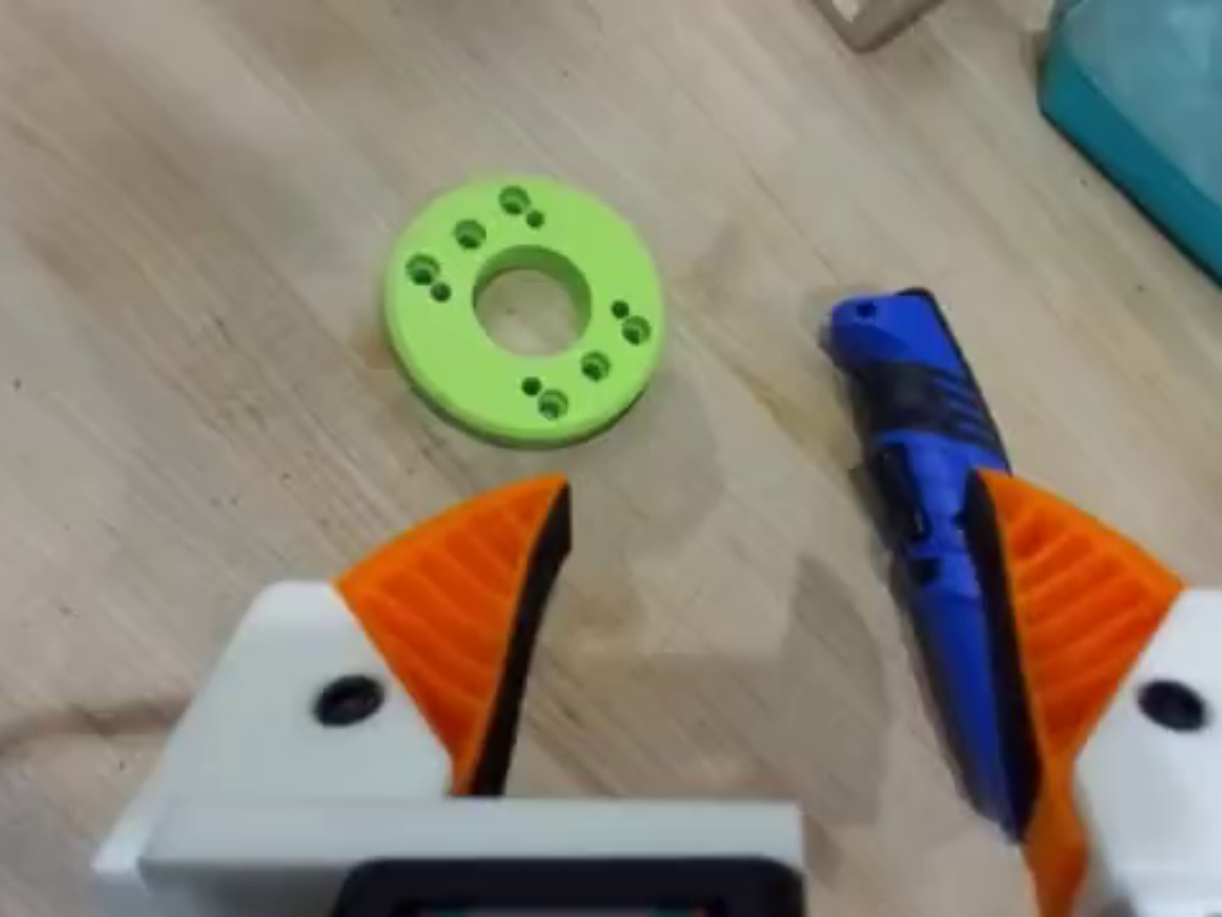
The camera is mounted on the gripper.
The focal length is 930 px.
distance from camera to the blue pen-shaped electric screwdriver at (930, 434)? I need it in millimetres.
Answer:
323 mm
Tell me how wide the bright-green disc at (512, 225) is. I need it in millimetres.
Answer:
87 mm
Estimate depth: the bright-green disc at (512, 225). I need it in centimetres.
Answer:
30.1 cm
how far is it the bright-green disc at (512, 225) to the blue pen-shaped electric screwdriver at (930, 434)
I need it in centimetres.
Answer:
15.6 cm
